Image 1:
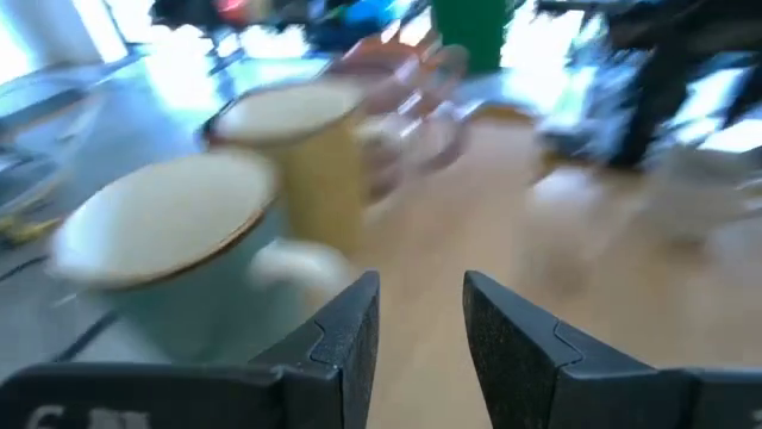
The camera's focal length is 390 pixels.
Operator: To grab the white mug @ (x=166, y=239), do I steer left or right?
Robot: Left!
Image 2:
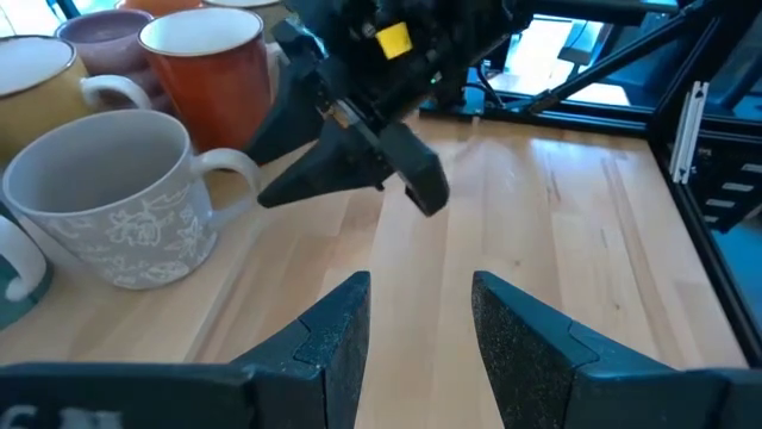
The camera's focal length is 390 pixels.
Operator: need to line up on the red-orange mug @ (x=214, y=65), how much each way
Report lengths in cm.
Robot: About 13.2 centimeters left and 6.5 centimeters up.
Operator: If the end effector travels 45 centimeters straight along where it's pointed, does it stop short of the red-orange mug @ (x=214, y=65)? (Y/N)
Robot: N
